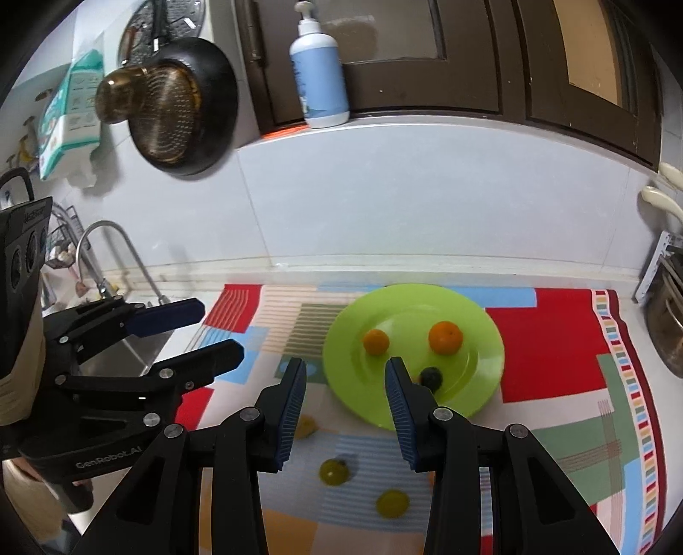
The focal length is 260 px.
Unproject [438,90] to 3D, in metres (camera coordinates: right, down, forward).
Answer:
(0.125, -0.275, 0.259)

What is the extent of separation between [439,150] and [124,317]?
34.3 cm

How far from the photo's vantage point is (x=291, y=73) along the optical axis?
271 millimetres

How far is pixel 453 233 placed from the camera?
334 mm

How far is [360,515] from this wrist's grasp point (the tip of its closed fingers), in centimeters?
17.4

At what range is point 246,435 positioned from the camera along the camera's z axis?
0.06 metres

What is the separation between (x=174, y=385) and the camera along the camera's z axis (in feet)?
0.31

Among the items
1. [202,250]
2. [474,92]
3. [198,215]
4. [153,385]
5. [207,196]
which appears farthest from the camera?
[202,250]

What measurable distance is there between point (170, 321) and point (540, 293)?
458 mm

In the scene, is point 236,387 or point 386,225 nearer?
point 236,387

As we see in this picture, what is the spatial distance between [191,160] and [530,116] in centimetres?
48.9

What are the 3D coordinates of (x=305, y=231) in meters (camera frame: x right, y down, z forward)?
(-0.060, -0.092, 0.379)

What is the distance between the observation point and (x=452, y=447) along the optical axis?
60mm

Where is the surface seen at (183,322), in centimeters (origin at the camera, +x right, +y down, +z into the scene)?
(-11.1, 2.0, 15.5)

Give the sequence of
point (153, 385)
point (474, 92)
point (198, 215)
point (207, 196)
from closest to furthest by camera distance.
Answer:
1. point (153, 385)
2. point (474, 92)
3. point (207, 196)
4. point (198, 215)

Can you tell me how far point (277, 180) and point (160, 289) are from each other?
0.42m

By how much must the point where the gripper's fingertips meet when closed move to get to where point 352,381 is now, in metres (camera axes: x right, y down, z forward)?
(0.007, 0.062, 0.153)

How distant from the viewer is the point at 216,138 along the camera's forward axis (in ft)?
0.89

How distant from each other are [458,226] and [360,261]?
153mm

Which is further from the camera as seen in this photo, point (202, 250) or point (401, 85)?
point (202, 250)

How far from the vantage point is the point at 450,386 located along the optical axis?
263 mm

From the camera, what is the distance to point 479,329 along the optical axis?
0.30m

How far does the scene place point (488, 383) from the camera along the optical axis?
242 mm

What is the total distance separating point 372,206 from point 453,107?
190mm

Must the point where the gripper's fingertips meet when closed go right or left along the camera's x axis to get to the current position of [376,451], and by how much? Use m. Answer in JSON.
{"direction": "right", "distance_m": 0.029}

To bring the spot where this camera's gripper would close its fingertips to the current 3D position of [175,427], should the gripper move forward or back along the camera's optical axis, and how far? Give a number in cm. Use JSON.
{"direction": "back", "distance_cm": 6.8}

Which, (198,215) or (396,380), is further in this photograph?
(198,215)
